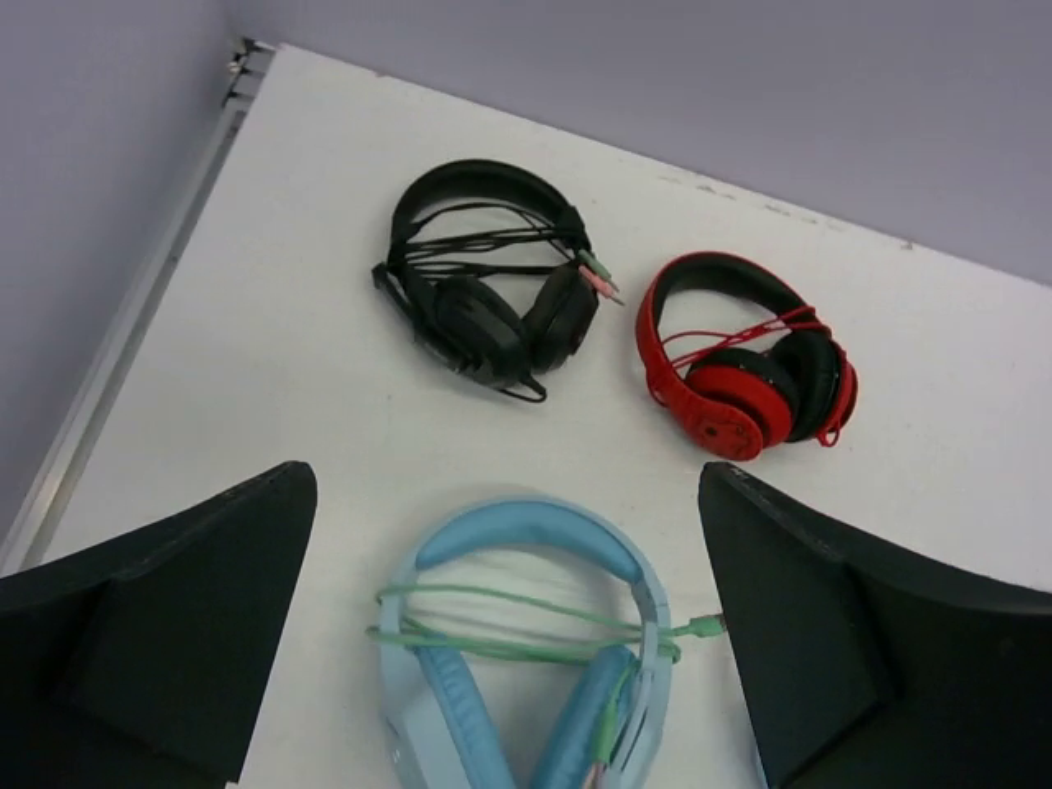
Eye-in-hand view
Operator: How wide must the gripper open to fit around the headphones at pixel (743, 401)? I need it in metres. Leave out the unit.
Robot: 0.187
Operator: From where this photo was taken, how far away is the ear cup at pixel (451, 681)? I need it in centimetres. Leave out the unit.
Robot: 33.3
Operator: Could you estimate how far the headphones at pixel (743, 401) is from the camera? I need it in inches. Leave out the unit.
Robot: 18.1
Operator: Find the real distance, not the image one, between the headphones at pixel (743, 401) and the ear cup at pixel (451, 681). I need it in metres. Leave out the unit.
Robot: 0.274
